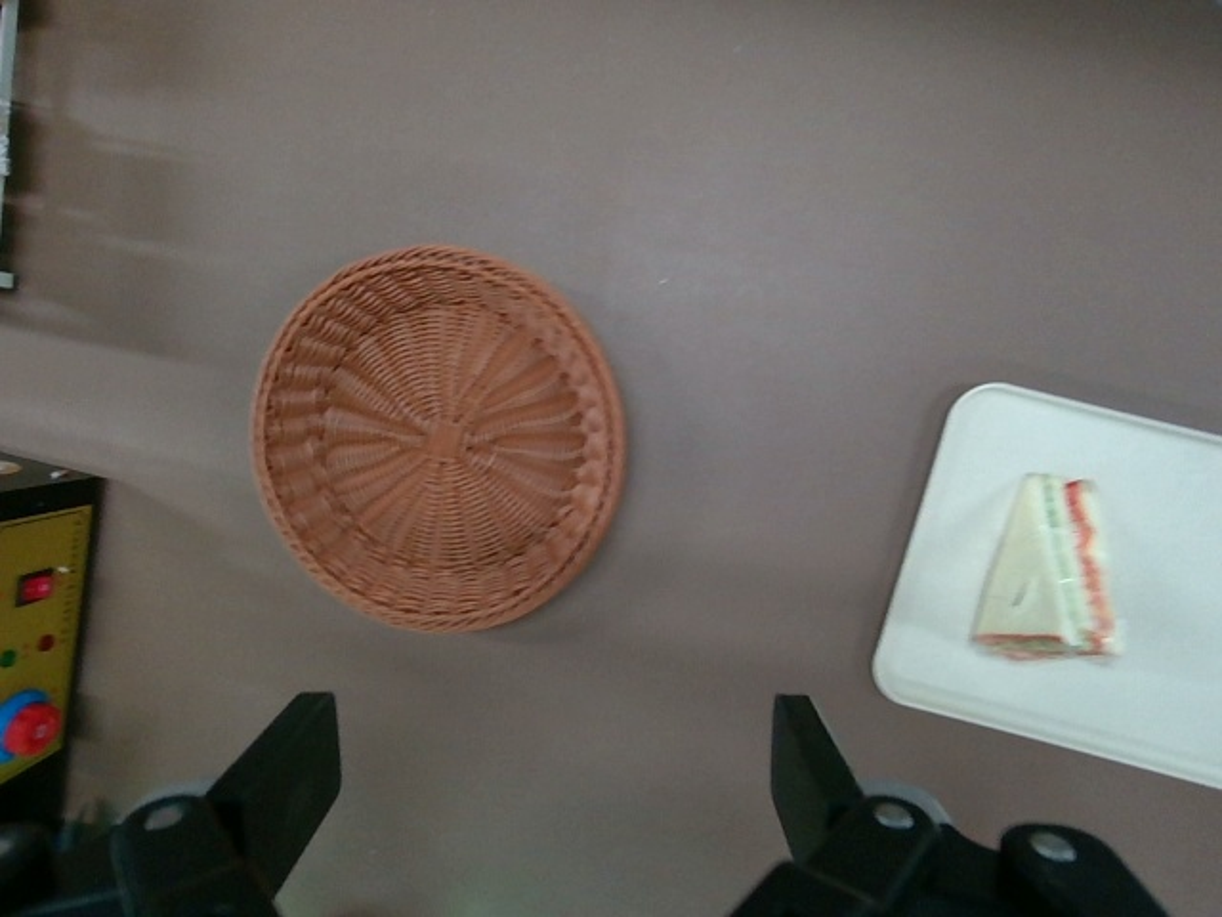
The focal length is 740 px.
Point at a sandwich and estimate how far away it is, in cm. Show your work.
Pixel: (1041, 575)
Edges: (1034, 474), (1045, 657)
Apparent span = √((1045 - 1034)² + (657 - 474)²) = 183 px
Real span ≈ 14.5 cm
Distance = focal length · real span / apparent span = 740 · 14.5 / 183 = 58.6 cm
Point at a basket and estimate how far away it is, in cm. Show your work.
Pixel: (442, 436)
Edges: (302, 300), (578, 576)
Apparent span = √((578 - 302)² + (576 - 300)²) = 390 px
Real span ≈ 29.4 cm
Distance = focal length · real span / apparent span = 740 · 29.4 / 390 = 55.8 cm
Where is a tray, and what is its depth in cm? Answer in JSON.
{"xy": [1146, 690], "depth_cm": 58.3}
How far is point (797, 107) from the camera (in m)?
0.562
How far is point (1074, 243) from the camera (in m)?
0.553
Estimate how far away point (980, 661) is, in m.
0.592
